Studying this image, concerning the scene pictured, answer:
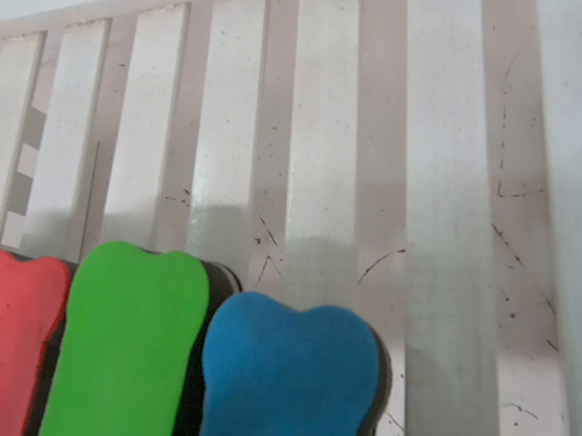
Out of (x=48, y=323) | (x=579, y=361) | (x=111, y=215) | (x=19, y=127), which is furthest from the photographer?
(x=19, y=127)

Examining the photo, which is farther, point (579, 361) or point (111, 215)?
point (111, 215)

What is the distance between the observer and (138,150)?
15.2 centimetres

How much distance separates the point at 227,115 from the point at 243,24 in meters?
0.03

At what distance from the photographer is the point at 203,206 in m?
0.14

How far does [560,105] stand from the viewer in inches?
4.44

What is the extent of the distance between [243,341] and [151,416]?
0.03 m

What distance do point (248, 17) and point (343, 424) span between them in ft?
0.37

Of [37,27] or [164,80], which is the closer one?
[164,80]

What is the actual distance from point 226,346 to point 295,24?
94 millimetres

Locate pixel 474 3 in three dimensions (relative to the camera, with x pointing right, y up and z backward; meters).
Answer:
(0.048, 0.053, -0.127)

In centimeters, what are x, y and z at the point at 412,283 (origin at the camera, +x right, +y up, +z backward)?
(2.8, -1.4, -11.4)

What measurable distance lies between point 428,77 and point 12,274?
0.12 m

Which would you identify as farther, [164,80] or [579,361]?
[164,80]

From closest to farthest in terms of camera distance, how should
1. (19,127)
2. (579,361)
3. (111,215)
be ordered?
(579,361)
(111,215)
(19,127)

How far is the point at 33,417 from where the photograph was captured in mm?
119

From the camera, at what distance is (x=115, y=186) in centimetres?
15.1

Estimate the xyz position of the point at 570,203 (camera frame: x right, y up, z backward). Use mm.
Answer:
(61, 3, -107)

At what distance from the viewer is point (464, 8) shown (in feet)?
0.42

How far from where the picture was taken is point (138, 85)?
159mm

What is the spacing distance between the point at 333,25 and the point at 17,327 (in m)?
0.11

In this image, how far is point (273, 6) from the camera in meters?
0.15

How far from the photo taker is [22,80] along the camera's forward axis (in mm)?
177
